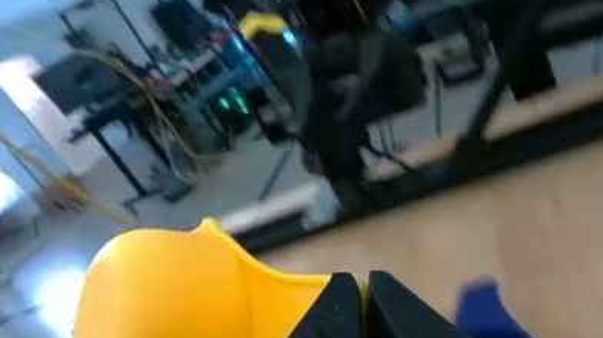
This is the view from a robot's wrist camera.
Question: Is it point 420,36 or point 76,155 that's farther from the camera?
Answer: Point 76,155

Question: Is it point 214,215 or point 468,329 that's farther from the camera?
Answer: Point 214,215

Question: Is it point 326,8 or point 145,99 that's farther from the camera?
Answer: Point 145,99

